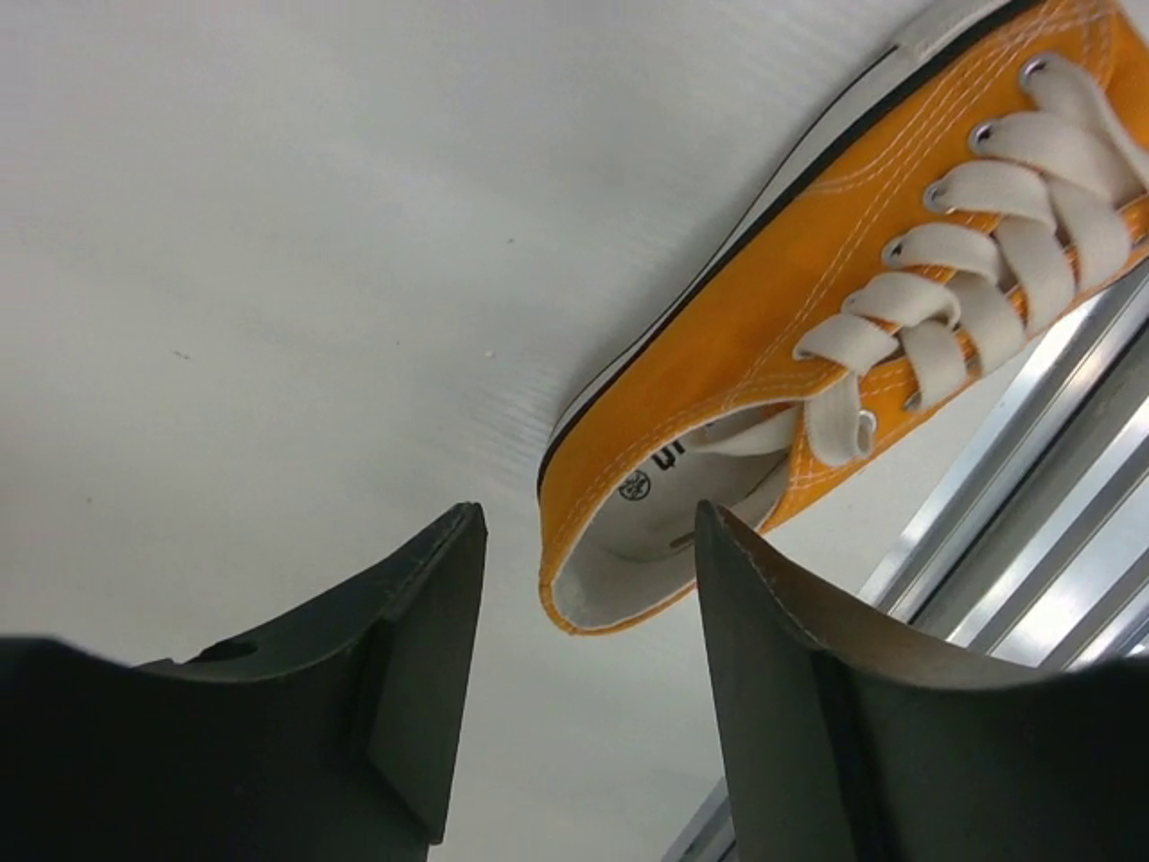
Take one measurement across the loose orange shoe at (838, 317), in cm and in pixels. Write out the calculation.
Actual size: about 7.5 cm
Edge pixels: (755, 205), (918, 424)
Size in pixels = sqrt((918 - 755)^2 + (424 - 205)^2) = 273 px
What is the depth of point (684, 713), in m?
0.307
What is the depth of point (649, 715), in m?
0.309
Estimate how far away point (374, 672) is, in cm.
7.7
